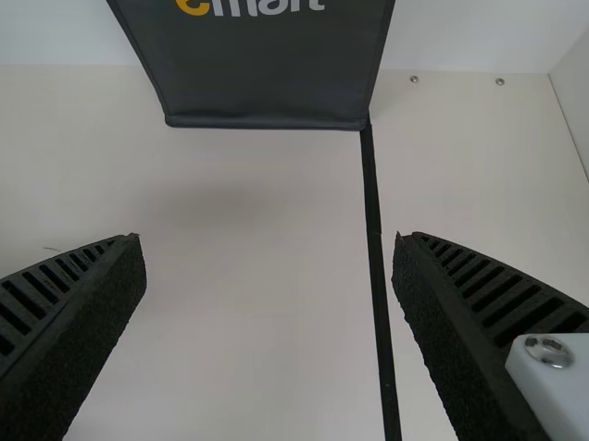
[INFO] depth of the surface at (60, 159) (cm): 51
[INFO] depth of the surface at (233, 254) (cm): 46
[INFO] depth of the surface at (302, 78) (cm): 46
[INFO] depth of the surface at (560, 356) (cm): 6
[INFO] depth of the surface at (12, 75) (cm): 58
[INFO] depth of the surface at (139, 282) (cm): 11
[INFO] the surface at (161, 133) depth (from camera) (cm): 53
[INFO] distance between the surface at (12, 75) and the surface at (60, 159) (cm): 20
